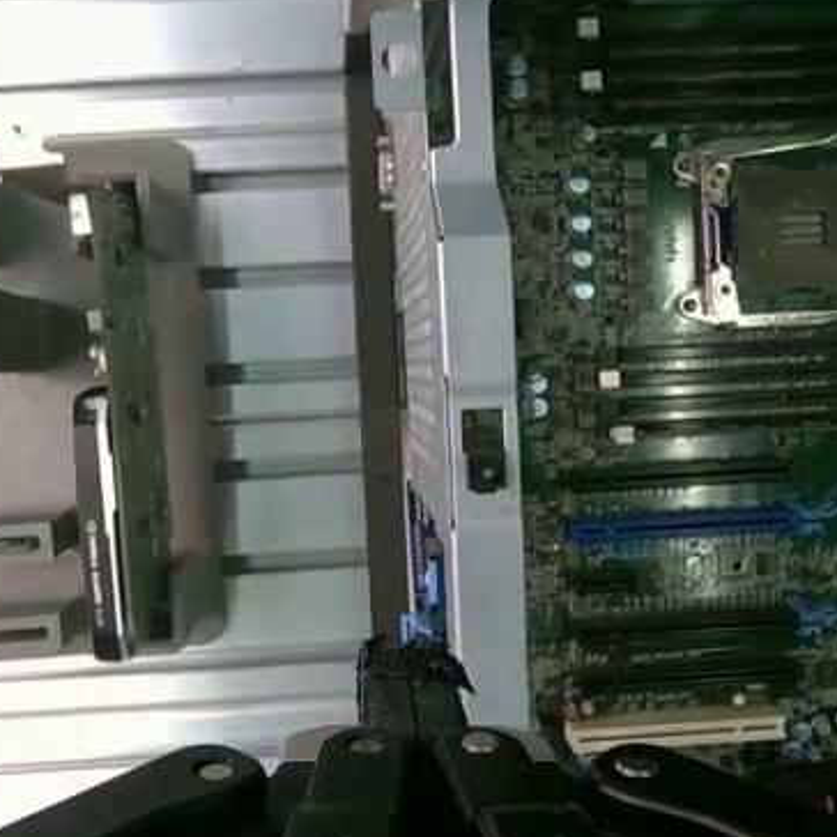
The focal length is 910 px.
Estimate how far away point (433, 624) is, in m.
0.238
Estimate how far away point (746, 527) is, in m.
0.362
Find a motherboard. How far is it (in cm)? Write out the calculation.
Location: (808, 231)
Opposite edges: (799, 5), (799, 762)
Size in pixels = 762 - 5 = 757 px
True size ≈ 30.4 cm
Distance from the camera = focal length × true size / size in pixels = 910 × 30.4 / 757 = 36.5 cm
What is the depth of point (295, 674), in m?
0.382
